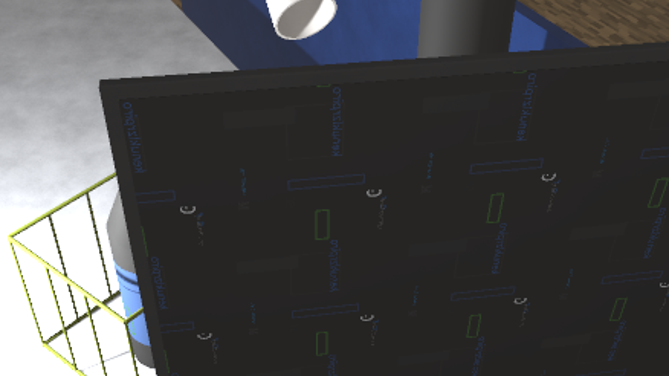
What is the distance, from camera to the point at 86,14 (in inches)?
62.78

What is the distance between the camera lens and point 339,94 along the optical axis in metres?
0.503

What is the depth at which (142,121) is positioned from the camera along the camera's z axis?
494mm

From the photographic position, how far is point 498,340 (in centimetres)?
66.7

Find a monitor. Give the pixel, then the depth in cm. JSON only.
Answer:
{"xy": [530, 252], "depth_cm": 61.1}

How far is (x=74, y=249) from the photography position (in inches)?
43.78

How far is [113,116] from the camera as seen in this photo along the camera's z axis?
48.9 cm

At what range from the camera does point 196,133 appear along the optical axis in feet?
1.655
